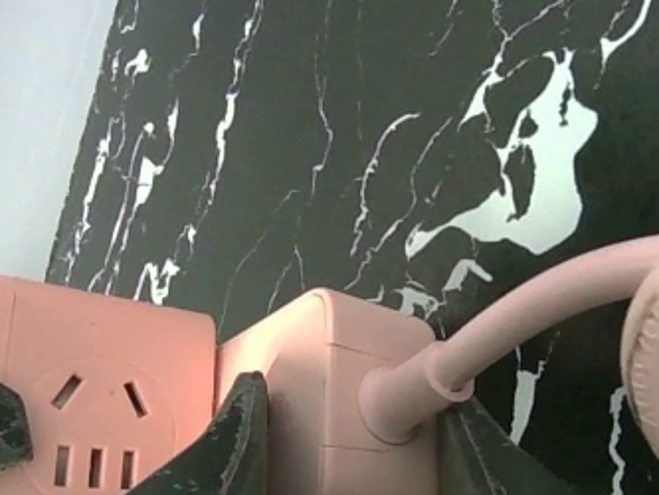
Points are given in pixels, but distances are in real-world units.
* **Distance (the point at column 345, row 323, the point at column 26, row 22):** 31.0 centimeters
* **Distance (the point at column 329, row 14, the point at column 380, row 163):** 5.0 centimeters
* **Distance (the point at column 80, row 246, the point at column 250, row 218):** 14.7 centimeters
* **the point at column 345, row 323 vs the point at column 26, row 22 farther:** the point at column 26, row 22
